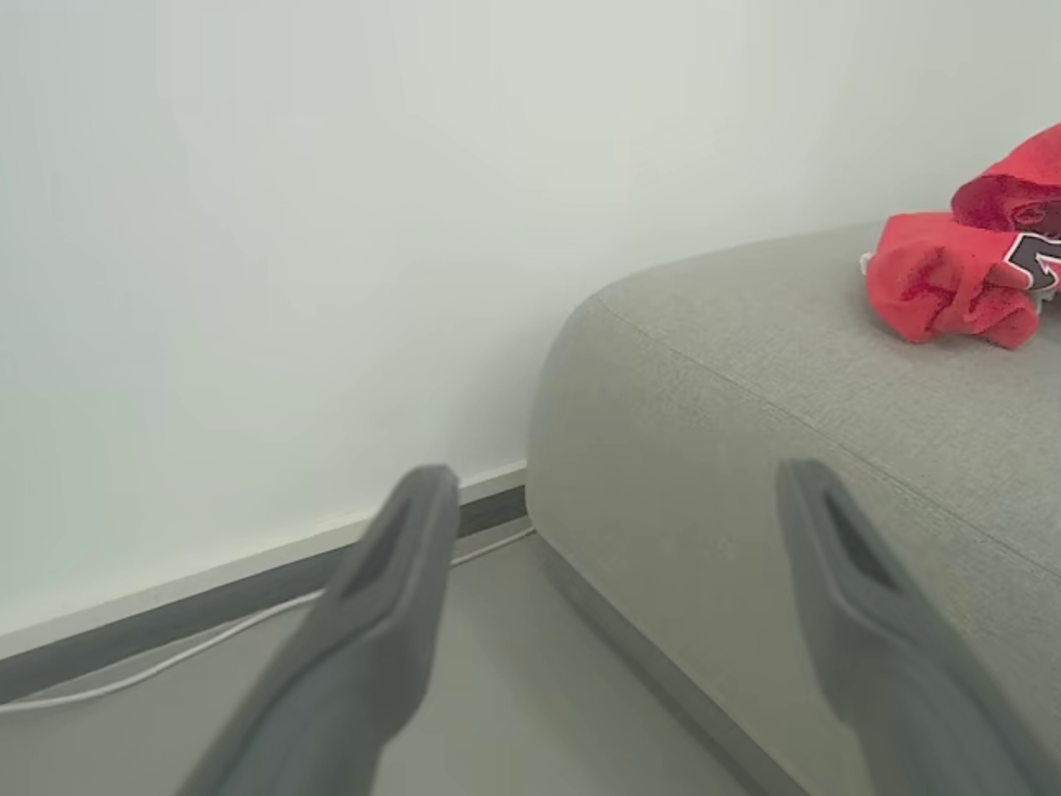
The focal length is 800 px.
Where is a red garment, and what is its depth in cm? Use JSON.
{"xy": [954, 278], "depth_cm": 49.9}
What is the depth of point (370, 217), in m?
0.647
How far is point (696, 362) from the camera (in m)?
0.550
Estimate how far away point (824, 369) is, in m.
0.514
